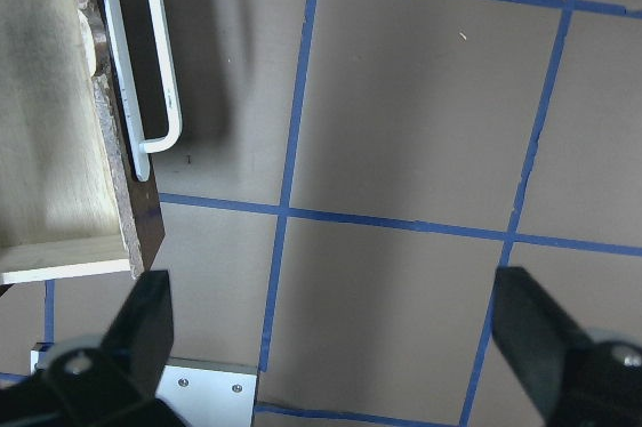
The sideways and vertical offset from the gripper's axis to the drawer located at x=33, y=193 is 9 inches to the left and 2 inches down.
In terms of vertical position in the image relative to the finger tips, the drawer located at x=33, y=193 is further up.
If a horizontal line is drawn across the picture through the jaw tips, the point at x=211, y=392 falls below it.
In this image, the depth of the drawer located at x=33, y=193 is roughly 16 inches.
